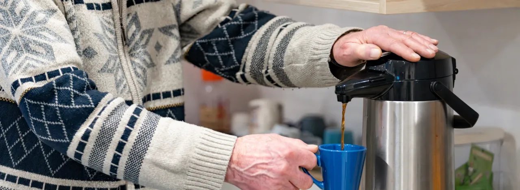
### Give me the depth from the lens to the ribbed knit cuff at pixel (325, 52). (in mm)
It's roughly 1440 millimeters from the lens.

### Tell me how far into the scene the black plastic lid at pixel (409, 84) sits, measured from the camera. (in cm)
Estimated at 123.1 centimeters.

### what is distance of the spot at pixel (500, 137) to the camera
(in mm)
Estimated at 1626 millimeters.

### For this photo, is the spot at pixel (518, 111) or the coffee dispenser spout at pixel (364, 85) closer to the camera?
I'd say the coffee dispenser spout at pixel (364, 85).

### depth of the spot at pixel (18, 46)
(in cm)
Looks like 123.1 centimeters.

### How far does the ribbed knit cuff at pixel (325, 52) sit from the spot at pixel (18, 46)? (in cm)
Roughly 55.4 centimeters in a straight line.

